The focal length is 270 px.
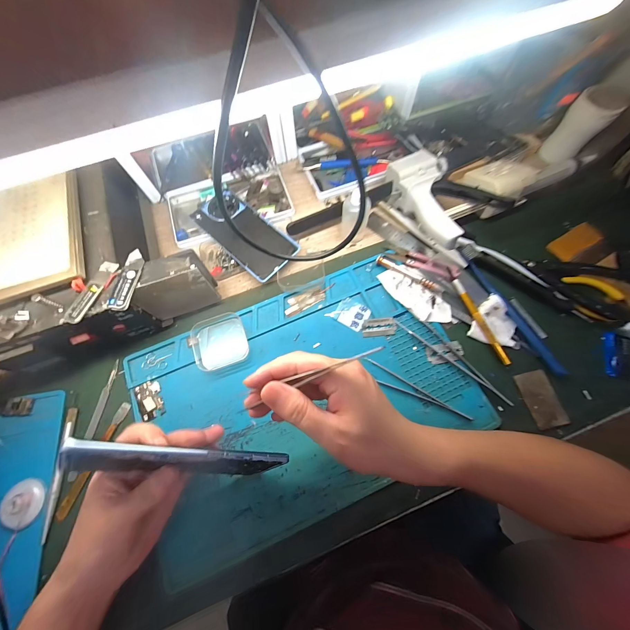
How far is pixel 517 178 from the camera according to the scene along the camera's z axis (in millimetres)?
353

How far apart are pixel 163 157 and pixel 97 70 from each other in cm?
38.7

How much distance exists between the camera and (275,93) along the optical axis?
365 millimetres

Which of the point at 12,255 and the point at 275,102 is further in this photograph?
the point at 275,102

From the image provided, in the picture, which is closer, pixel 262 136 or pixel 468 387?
pixel 468 387

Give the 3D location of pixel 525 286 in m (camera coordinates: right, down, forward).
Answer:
(0.269, -0.036, 0.344)

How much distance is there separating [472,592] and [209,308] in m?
0.52

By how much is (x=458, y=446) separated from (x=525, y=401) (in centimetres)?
14.6

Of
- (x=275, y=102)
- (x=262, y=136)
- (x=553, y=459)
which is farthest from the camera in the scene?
(x=262, y=136)

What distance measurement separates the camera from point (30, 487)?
0.29 m

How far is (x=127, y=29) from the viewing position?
116 mm

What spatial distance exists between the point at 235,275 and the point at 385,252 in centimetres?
21.0

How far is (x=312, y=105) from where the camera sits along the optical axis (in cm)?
42.2

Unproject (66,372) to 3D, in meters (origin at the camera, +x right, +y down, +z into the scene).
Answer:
(-0.294, 0.068, 0.317)

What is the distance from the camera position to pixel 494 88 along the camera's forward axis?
0.41m

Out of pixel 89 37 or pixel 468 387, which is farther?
pixel 468 387

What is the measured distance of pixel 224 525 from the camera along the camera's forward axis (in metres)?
0.27

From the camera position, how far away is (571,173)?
0.37 m

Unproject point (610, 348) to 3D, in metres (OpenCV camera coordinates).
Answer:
(0.352, 0.040, 0.320)

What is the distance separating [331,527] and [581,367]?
1.217 feet

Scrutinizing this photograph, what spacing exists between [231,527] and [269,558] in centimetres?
5.5

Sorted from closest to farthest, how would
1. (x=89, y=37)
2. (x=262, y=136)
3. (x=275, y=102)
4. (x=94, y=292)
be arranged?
(x=89, y=37) < (x=94, y=292) < (x=275, y=102) < (x=262, y=136)

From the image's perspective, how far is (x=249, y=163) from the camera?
41.5 cm
